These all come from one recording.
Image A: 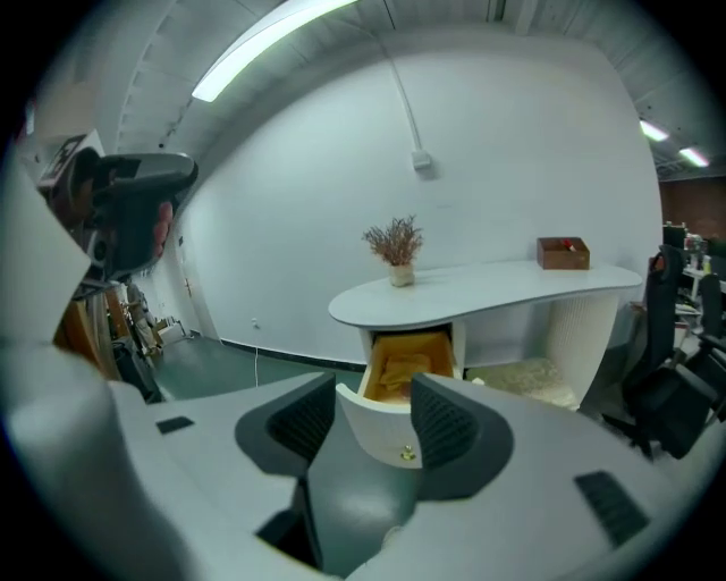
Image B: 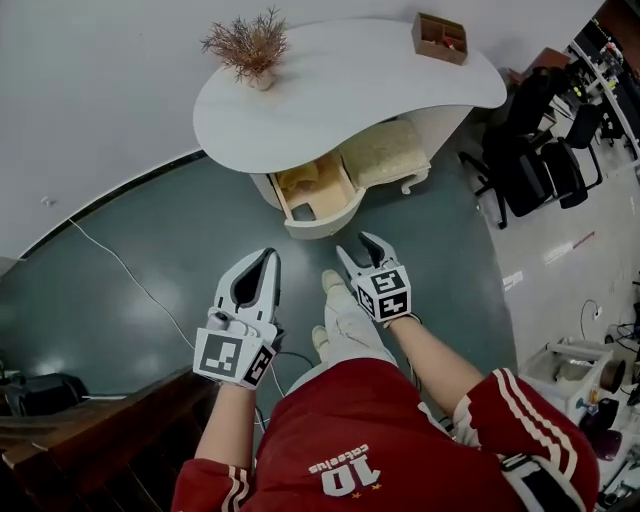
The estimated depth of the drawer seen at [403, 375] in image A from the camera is 487 mm.
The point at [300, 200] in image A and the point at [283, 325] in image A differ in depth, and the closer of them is the point at [300, 200] in image A.
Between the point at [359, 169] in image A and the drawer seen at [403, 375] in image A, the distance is 1052 mm.
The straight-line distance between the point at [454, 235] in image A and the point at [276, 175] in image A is 1301 mm.
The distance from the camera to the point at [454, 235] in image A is 825 mm.
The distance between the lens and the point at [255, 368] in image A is 1398 mm.
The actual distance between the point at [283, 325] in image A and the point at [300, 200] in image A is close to 1038 mm.
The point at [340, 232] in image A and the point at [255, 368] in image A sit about 1496 mm from each other.
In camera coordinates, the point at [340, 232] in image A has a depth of 1020 mm.
